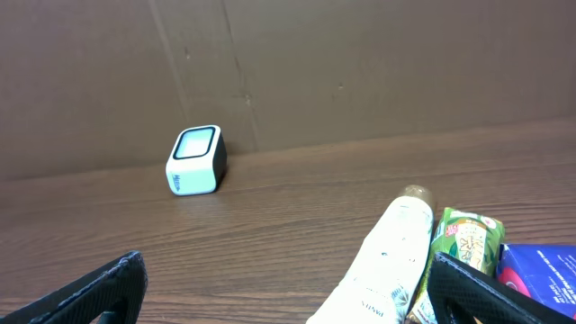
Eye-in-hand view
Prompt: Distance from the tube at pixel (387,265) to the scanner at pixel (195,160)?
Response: Around 36.6 centimeters.

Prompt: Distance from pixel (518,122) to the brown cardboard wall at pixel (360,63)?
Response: Around 32.4 centimeters.

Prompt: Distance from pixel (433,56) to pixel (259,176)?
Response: Around 38.7 centimeters.

